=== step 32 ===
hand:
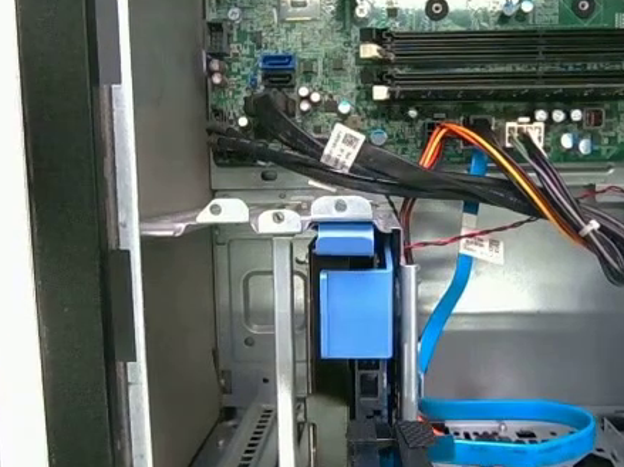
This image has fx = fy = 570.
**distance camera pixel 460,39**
Roughly 282 millimetres

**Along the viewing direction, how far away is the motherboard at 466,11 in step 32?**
Roughly 285 millimetres

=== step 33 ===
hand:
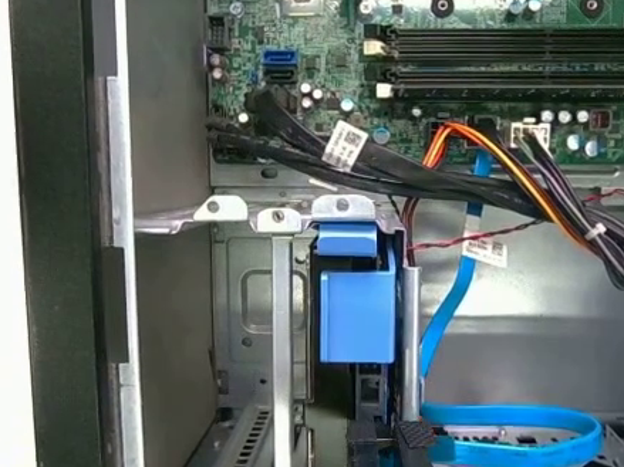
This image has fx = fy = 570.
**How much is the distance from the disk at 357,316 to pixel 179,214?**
Roughly 63 millimetres

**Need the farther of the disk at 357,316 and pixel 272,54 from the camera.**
Pixel 272,54

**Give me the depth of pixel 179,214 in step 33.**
Roughly 175 millimetres

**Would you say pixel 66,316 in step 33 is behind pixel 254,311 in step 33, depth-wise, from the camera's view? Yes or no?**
No

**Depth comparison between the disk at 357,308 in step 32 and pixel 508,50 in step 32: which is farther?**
Pixel 508,50 in step 32

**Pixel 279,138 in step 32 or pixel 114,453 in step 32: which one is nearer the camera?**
Pixel 114,453 in step 32

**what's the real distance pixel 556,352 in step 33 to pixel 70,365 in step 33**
Roughly 259 millimetres

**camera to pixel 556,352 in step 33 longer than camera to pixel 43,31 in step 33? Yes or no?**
Yes

